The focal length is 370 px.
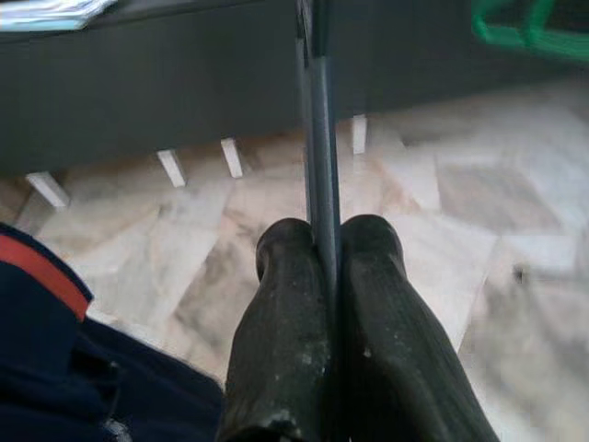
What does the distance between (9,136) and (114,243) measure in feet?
1.202

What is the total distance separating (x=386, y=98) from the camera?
3.003 ft

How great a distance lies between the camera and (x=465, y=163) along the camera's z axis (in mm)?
1107

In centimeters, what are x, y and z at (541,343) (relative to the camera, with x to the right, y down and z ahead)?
(50.4, 24.4, 76.0)

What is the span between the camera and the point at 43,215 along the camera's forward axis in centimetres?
119.6

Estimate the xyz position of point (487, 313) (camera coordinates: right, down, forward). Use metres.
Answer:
(0.418, 0.196, 0.812)

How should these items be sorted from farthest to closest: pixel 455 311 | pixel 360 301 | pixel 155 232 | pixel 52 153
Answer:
pixel 155 232 → pixel 52 153 → pixel 455 311 → pixel 360 301

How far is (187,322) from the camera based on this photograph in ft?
2.886

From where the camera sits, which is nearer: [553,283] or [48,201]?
[553,283]

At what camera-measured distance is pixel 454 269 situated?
88.6 cm

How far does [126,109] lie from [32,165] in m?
0.327

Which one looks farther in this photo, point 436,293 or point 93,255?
point 93,255

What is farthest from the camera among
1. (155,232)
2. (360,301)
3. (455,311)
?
(155,232)

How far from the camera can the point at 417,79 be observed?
34.80 inches

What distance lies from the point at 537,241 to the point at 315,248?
3.339 feet

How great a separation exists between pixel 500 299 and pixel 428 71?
552 mm

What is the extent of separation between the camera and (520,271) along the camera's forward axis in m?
0.865

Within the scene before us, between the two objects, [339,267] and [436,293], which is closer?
[339,267]

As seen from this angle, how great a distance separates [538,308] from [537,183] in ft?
1.305

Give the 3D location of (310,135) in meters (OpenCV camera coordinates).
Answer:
(0.003, -0.020, 0.084)

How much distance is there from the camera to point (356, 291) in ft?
0.223

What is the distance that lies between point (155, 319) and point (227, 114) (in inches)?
20.90

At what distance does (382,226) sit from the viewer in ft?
0.304
